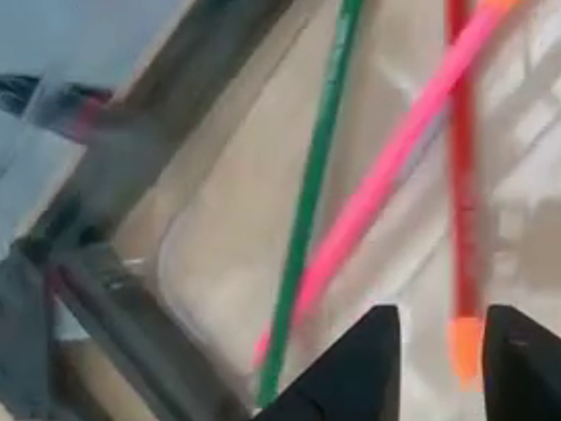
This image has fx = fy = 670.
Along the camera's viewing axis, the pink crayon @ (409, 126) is 0.22 m out.
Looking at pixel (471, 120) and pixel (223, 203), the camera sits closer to pixel (471, 120).
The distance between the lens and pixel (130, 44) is 0.27 m.
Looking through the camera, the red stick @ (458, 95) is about 0.22 m away.
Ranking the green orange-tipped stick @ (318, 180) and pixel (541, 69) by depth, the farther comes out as the green orange-tipped stick @ (318, 180).
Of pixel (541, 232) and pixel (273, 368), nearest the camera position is pixel (541, 232).
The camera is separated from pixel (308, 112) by 0.25 m.
